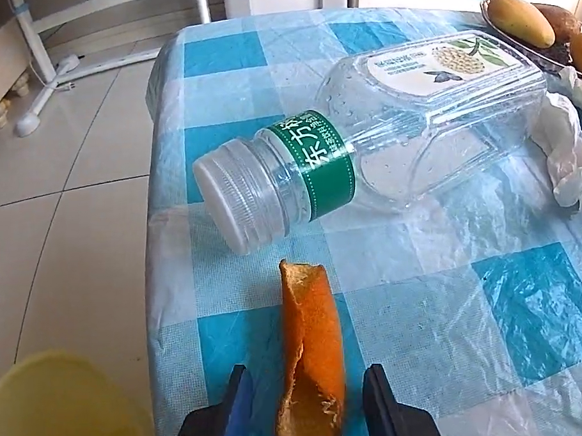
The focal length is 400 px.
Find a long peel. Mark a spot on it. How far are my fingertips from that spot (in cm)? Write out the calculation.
Where the fingertips would meet: at (302, 380), depth ≈ 13.1 cm
Long peel: at (313, 367), depth ≈ 11.1 cm
Ahead = object depth - fingertip depth = 11.1 - 13.1 = -2.0 cm
Right of the fingertips ≈ 0.3 cm
Down from the fingertips ≈ -0.9 cm
Straight-line distance = sqrt(ahead^2 + right^2 + down^2) = sqrt((-2.0)^2 + 0.3^2 + (-0.9)^2) = 2.2 cm
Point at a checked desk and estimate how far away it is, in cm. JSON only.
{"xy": [530, 303], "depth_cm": 14.3}
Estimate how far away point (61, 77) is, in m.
1.042
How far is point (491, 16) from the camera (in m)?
0.260
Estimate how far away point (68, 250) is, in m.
0.693
